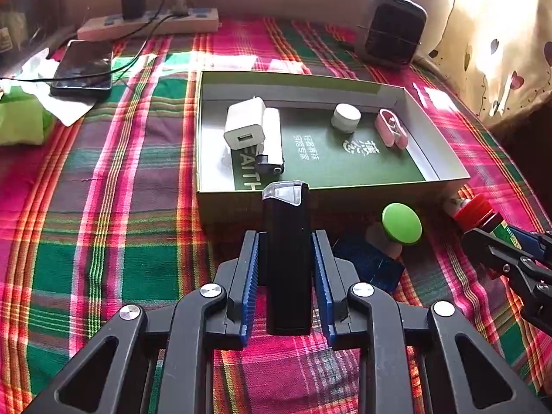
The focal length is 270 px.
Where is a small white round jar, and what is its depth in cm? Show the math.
Position in the image: (345, 117)
Endpoints: (333, 113), (358, 124)
Span in the image = sqrt((358 - 333)**2 + (124 - 113)**2) = 27 px
True span ~ 2.7 cm
Depth = focal length * true span / span in the image = 270 * 2.7 / 27 = 27.0 cm
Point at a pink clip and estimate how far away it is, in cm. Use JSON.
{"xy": [390, 128], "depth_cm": 26.4}
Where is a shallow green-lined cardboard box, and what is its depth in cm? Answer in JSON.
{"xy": [327, 191], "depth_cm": 17.0}
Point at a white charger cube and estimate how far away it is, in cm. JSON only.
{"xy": [244, 128], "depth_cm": 20.9}
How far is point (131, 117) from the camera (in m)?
0.23
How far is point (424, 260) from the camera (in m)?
0.19
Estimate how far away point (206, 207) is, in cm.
15.9
